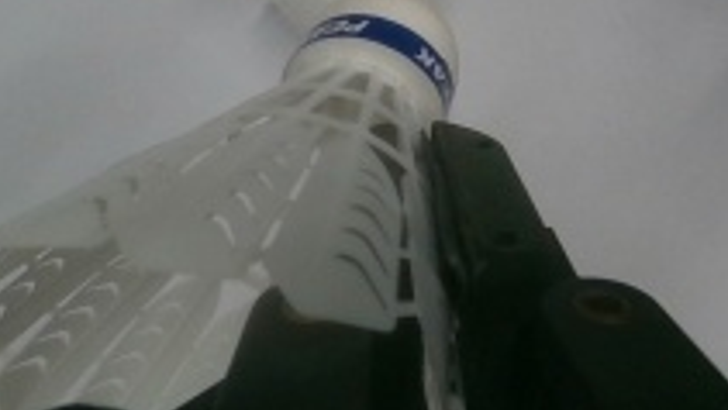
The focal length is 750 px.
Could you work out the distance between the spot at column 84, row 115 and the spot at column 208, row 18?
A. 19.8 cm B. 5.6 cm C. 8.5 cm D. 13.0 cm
B. 5.6 cm
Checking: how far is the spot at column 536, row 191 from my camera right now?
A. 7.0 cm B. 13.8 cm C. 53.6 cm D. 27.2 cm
D. 27.2 cm
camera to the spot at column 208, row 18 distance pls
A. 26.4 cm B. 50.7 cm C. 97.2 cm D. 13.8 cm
A. 26.4 cm
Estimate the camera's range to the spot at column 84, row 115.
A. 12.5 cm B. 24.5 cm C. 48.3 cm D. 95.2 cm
B. 24.5 cm
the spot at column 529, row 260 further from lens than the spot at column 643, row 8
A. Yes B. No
B. No
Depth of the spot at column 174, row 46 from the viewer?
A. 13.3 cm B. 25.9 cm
B. 25.9 cm
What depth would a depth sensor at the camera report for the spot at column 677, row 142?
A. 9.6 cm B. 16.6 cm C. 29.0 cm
C. 29.0 cm
